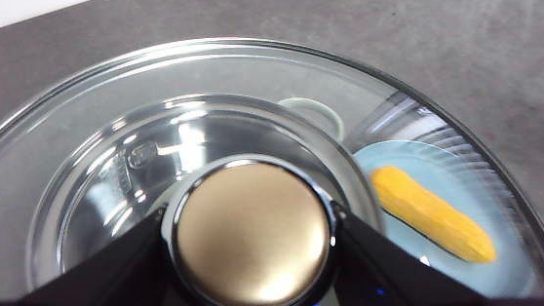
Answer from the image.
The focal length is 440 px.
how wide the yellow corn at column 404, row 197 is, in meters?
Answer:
I'd say 0.039 m.
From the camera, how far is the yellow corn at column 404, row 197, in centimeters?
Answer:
Approximately 45.3 cm.
